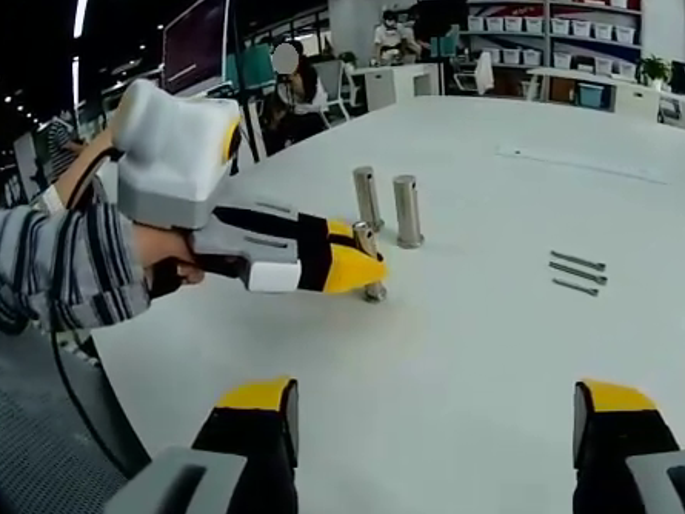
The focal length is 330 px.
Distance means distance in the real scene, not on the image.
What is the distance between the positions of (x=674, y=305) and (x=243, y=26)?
2.136 meters

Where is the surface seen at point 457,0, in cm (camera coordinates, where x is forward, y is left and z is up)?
(295.7, -123.9, 322.5)

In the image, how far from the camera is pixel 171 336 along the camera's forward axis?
0.254m

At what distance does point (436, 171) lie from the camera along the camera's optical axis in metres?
0.432

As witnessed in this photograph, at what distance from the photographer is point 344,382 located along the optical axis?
0.191 metres

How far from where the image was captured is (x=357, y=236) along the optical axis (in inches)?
8.51

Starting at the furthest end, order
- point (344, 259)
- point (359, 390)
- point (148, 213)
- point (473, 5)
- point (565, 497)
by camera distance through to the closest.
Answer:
point (473, 5), point (344, 259), point (359, 390), point (148, 213), point (565, 497)

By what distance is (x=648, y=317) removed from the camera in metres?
0.155

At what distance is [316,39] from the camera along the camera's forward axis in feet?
16.935

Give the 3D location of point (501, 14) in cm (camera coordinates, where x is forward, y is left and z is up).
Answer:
(374.4, -233.2, 399.0)

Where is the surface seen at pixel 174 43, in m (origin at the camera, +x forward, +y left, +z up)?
(0.654, 0.495, 0.544)

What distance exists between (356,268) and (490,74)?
16.004 ft

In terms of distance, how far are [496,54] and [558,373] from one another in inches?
225.10

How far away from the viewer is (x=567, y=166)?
384mm

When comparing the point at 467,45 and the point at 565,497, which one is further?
the point at 467,45

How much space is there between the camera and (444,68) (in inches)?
143.01

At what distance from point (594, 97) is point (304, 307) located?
5018 millimetres

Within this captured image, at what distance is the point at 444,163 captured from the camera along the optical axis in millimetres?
453

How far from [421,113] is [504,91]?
4852mm

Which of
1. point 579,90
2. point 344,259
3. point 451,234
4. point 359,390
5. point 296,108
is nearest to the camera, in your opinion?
point 359,390

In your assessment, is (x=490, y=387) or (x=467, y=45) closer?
(x=490, y=387)

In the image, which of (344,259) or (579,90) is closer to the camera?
(344,259)

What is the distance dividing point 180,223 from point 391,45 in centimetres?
507.1
